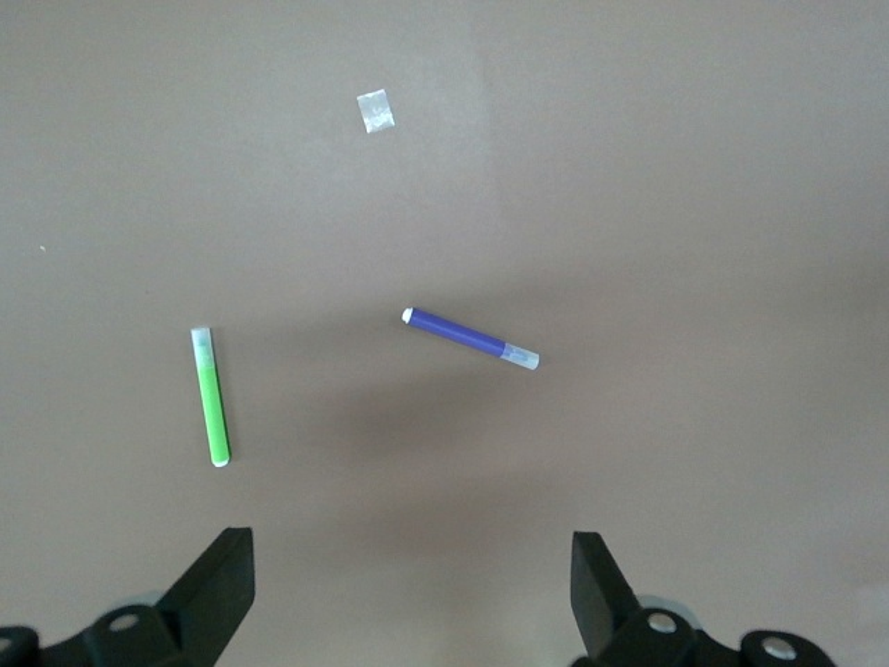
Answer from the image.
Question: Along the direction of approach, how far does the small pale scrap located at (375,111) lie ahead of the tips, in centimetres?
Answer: Approx. 29 cm.

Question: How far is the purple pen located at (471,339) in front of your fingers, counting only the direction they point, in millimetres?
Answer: The purple pen located at (471,339) is 325 mm ahead.

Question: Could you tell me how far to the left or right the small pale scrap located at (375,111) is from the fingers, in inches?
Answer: I'd say 2 in to the left.

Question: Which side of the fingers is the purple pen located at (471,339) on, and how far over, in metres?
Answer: Maybe 0.03 m to the right.

